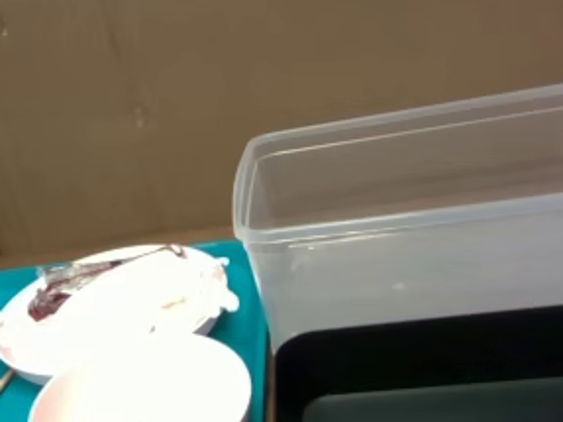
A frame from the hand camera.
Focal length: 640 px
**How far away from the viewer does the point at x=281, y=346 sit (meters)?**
about 0.364 m

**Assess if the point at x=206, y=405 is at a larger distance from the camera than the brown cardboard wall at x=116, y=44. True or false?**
false

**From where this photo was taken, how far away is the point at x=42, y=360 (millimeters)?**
about 441 mm

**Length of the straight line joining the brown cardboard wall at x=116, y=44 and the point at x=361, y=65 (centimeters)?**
about 21.7 cm

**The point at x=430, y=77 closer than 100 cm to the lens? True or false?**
true

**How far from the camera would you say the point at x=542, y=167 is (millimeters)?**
about 526 mm

